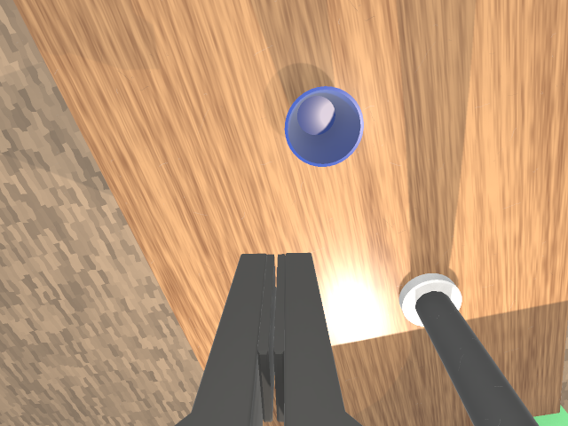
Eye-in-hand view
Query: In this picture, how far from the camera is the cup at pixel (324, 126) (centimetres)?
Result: Roughly 40.9 cm
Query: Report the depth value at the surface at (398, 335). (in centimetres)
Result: Roughly 54.7 cm
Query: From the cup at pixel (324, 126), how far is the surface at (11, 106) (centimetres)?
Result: Roughly 142.7 cm
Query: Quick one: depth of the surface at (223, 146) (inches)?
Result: Roughly 16.7 in
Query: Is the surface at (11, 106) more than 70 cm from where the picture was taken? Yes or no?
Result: Yes
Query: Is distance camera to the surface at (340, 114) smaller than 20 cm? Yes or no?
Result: No
